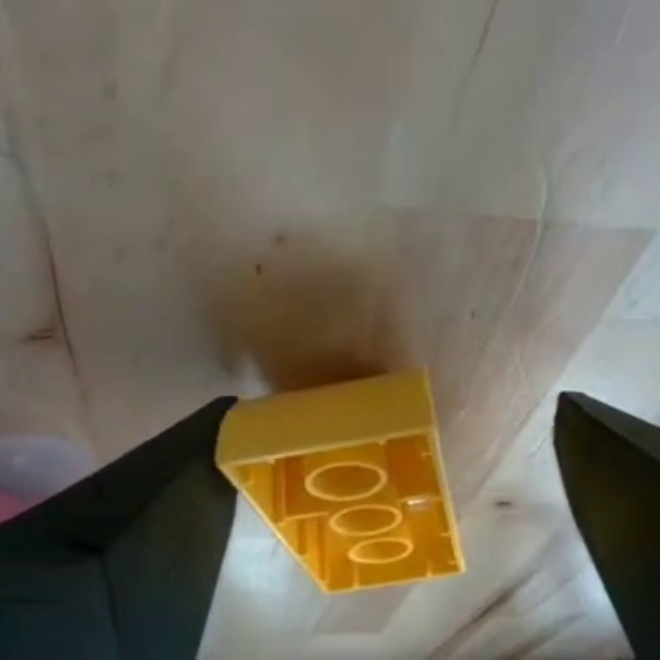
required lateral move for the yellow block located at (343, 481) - left
